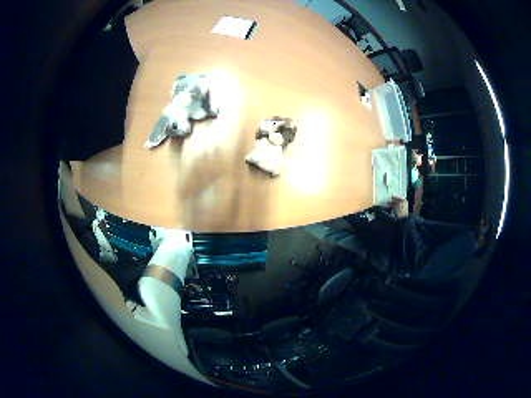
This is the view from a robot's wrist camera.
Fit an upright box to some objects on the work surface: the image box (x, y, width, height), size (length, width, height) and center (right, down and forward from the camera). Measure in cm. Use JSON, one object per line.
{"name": "gray plush toy", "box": [246, 116, 51, 60], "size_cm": [14.5, 8.0, 9.0], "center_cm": [1.0, -13.5, 27.6]}

